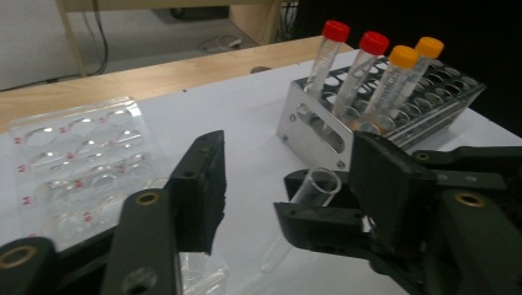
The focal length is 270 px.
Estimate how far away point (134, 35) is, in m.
1.782
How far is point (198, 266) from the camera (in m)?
0.133
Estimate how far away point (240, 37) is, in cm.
201.9
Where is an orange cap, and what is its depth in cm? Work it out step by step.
Pixel: (430, 46)
Edge pixels: (419, 42), (440, 52)
Size in pixels = sqrt((440 - 419)**2 + (52 - 42)**2) = 23 px
True size ~ 2.0 cm
Distance from the camera = focal length * true size / size in pixels = 270 * 2.0 / 23 = 23.5 cm
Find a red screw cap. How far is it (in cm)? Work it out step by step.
Pixel: (336, 30)
Edge pixels: (324, 27), (347, 34)
Size in pixels = sqrt((347 - 324)**2 + (34 - 27)**2) = 24 px
True size ~ 2.1 cm
Distance from the camera = focal length * true size / size in pixels = 270 * 2.1 / 24 = 23.6 cm
